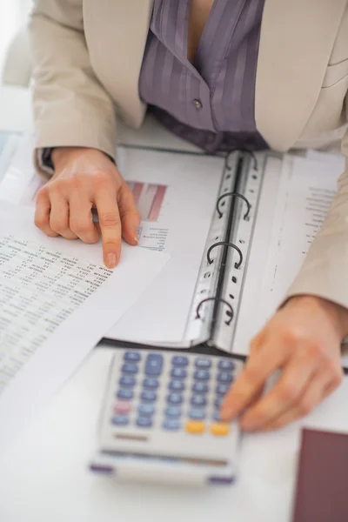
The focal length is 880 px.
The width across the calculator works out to 10 centimetres.
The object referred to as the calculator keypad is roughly 9 centimetres long.
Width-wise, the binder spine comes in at 4 centimetres.
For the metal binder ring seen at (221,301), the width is 3 centimetres.
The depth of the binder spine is 86 centimetres.
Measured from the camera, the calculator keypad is 72 centimetres away.
